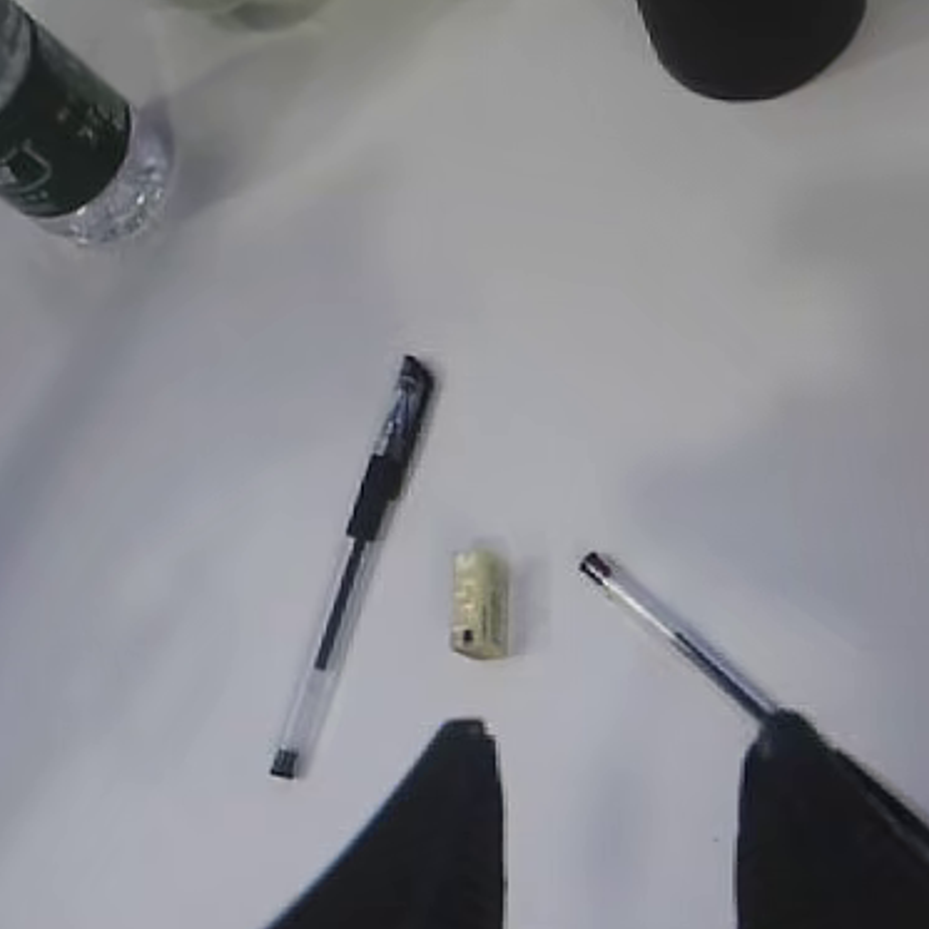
(1) Would the gripper have to move left or right to meet the eraser? Tell me briefly.
Solution: left
(2) Distance the end effector must still advance to draw level with the eraser (mm)? No need to be exact. Tell me briefly.
Solution: Estimated 242 millimeters.
